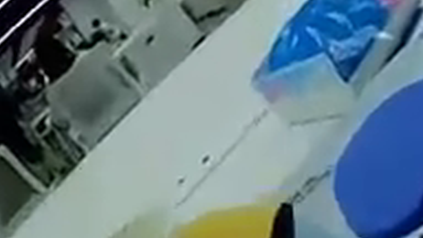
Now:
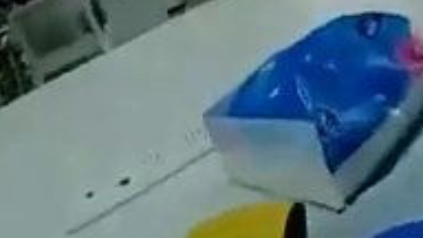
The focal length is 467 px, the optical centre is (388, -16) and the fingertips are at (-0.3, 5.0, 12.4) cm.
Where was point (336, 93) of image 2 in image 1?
[337, 30]
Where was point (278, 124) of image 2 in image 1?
[304, 63]
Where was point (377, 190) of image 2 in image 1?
[376, 80]
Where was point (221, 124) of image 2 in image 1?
[267, 80]
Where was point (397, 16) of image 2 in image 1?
out of view
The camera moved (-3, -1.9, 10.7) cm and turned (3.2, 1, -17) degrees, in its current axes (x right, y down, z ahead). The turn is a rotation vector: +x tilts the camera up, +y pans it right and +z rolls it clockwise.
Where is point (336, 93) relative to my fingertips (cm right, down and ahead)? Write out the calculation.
Match in image 1: (337, 30)
Lens distortion: too large to triangulate
Depth ≈ 25.2 cm
Right of the camera ≈ -2.9 cm
Down from the camera ≈ 6.0 cm
From the fingertips = (right, down, depth) − fingertips = (-2.9, 6.0, 25.2) − (-0.3, 5.0, 12.4) = (-2.6, 1.0, 12.8) cm
Is that point where the fingertips would close? no
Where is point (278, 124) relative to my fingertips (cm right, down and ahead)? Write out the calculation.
Match in image 1: (304, 63)
Lens distortion: too large to triangulate
Depth ≈ 23.6 cm
Right of the camera ≈ -5.9 cm
Down from the camera ≈ 7.5 cm
From the fingertips = (right, down, depth) − fingertips = (-5.9, 7.5, 23.6) − (-0.3, 5.0, 12.4) = (-5.6, 2.5, 11.2) cm
Is that point where the fingertips would close? no
